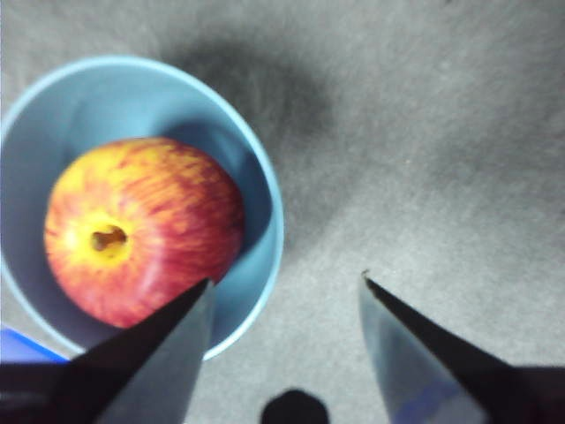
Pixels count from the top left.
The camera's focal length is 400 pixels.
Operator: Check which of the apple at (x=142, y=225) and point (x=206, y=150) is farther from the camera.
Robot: point (x=206, y=150)
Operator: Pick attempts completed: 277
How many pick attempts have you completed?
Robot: I have completed 277 pick attempts.
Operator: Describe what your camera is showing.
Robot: A red and yellow apple sits inside a round blue container on a mottled grey surface, with gripper fingers reaching in from the bottom.
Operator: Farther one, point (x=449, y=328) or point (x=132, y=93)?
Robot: point (x=449, y=328)
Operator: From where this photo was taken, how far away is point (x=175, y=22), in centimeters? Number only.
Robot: 19.0
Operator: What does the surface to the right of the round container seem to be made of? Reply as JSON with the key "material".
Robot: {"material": "stone or concrete"}
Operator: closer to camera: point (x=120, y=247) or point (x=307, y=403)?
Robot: point (x=120, y=247)
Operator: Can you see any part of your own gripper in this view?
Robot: Yes, the gripper's fingers are visible at the bottom of the view.
